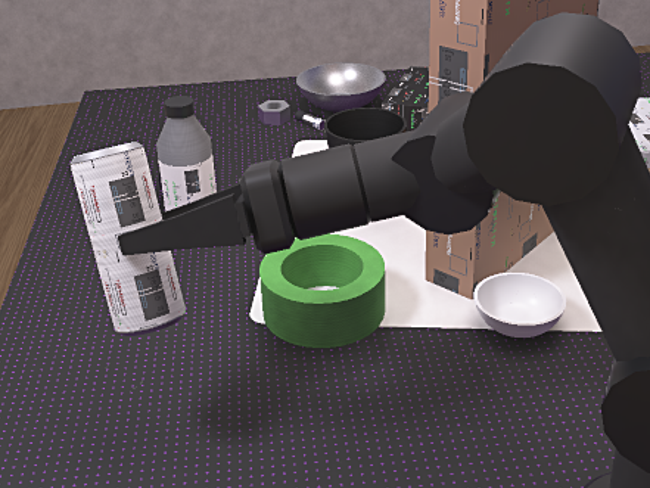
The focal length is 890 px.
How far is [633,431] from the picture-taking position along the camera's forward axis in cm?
49.7

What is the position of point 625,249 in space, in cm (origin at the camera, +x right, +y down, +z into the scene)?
(15.5, 0.3, 45.9)

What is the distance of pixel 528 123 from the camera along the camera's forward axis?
1.415 feet

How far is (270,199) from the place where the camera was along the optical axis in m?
0.608

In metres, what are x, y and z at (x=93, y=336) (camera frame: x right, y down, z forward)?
(-0.212, 0.084, 0.822)

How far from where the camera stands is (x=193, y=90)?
132.7cm

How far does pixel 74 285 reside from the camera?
2.936 feet

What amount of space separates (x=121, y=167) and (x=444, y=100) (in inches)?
9.43

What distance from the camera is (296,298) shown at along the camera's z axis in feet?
2.552

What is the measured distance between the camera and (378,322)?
2.677ft

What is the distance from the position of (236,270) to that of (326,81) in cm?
47.5

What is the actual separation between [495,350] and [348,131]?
32.4cm

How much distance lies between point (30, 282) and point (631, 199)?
0.641 metres

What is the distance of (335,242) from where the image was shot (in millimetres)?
854

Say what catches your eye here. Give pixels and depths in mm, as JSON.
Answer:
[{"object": "bottle", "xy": [184, 155], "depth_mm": 905}, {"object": "can", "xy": [115, 214], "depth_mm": 622}, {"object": "bowl", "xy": [341, 83], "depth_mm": 1293}]
